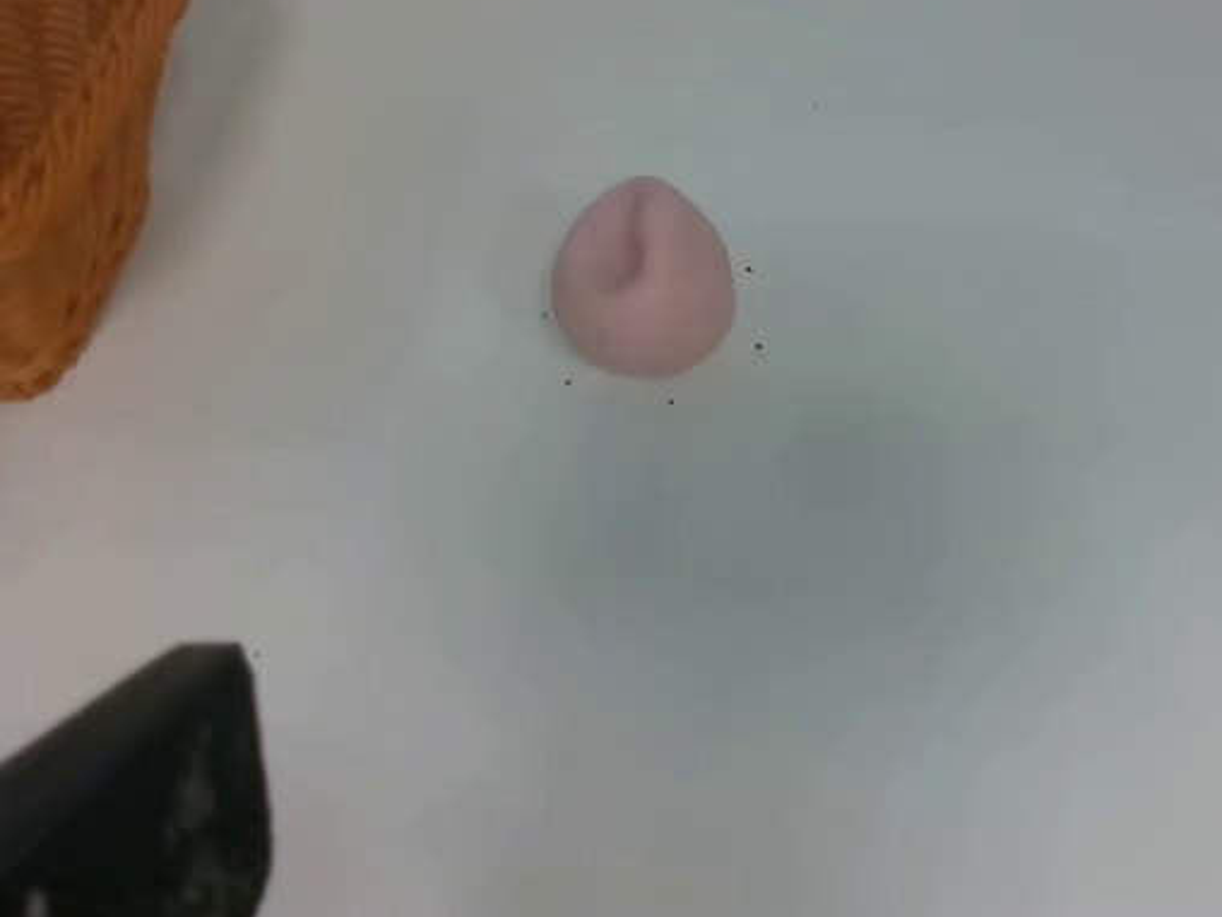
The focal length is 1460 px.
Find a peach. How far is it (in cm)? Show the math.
Pixel: (643, 277)
Endpoints: (576, 353), (709, 220)
Span in the image = sqrt((709 - 576)**2 + (353 - 220)**2) = 188 px
Actual span ~ 6.4 cm
Depth = focal length * actual span / span in the image = 1460 * 6.4 / 188 = 49.7 cm
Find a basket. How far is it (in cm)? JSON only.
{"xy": [73, 126], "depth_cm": 44.3}
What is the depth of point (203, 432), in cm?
47.6
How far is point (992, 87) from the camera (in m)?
0.603
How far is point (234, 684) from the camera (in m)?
0.116
